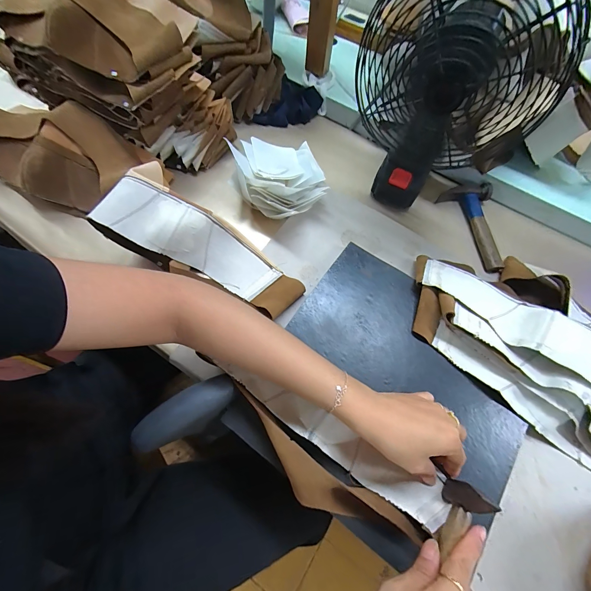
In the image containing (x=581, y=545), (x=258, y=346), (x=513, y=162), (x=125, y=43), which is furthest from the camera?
(x=513, y=162)

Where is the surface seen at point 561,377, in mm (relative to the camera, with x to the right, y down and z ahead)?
(297, 92, 320)

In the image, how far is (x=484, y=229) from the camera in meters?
0.46

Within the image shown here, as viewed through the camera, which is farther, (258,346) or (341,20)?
(341,20)

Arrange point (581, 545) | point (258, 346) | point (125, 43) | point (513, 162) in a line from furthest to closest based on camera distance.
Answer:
point (513, 162) → point (125, 43) → point (581, 545) → point (258, 346)

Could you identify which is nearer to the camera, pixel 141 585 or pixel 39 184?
pixel 141 585

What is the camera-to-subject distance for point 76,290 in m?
0.21

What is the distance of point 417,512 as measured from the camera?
28.0cm

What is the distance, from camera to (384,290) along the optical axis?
413 mm

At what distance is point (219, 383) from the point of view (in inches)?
12.81

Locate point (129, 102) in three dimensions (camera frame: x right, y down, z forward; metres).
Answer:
(-0.228, -0.267, 0.397)

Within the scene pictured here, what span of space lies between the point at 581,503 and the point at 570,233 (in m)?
0.40

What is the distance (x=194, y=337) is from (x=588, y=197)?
654 mm

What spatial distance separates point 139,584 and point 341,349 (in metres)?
0.42

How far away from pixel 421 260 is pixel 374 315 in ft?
0.39

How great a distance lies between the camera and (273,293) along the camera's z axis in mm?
411

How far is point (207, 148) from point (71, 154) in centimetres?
20.1

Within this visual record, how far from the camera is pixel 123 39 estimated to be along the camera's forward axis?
15.31 inches

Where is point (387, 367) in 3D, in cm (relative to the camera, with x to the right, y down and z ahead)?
(11.8, 9.2, 36.9)

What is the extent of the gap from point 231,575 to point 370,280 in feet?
1.57

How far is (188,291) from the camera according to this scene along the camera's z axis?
27.2 cm

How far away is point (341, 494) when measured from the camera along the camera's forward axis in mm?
294

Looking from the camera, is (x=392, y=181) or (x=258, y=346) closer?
(x=258, y=346)
